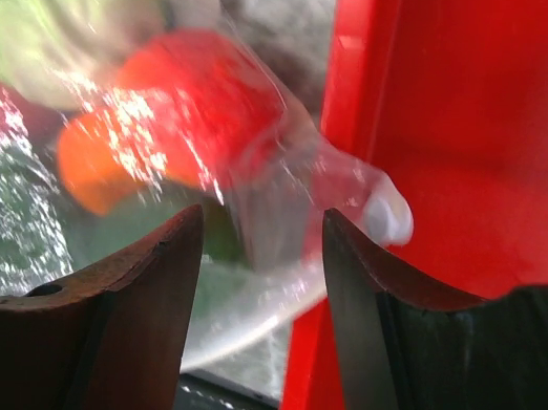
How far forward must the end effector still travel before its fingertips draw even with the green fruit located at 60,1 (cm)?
8.4 cm
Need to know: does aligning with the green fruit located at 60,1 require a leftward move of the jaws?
yes
